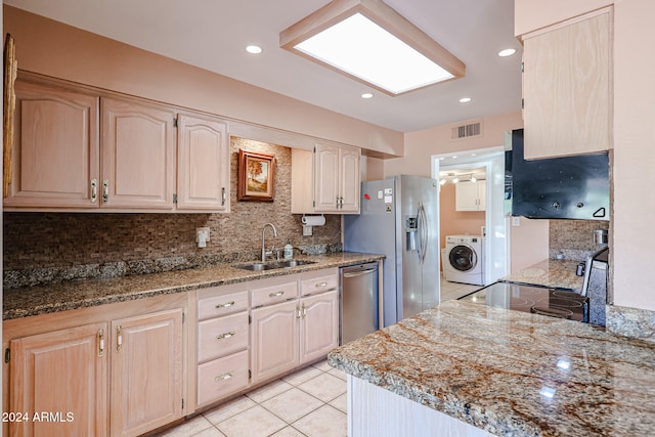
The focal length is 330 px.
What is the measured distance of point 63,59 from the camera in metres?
1.90

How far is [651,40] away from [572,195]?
1.76 feet

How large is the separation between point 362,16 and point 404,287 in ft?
8.89

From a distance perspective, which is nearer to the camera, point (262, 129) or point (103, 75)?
point (103, 75)

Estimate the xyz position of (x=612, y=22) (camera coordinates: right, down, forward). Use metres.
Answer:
(0.98, -0.68, 1.14)

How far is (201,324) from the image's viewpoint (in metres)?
2.20

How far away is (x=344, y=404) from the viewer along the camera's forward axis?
237 cm

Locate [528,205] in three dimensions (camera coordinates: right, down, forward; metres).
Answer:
(0.83, -0.06, 1.38)

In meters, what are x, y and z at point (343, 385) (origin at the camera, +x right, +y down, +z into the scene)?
(0.13, 1.34, 2.66)

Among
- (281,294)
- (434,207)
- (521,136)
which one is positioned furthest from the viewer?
(434,207)

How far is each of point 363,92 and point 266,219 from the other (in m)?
1.51

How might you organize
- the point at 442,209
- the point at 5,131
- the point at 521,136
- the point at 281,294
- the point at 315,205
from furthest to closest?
the point at 442,209 > the point at 315,205 > the point at 281,294 > the point at 521,136 > the point at 5,131

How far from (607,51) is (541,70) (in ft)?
0.64

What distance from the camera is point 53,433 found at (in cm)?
166

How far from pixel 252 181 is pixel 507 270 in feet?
10.6

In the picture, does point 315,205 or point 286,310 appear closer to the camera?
point 286,310

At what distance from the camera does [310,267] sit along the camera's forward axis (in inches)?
112

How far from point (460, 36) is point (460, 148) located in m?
2.03

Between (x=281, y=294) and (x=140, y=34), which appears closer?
(x=140, y=34)

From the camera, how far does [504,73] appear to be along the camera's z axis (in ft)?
8.43

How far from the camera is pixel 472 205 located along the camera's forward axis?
652cm

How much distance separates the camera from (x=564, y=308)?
168 centimetres

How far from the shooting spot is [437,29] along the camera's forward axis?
1.97 m
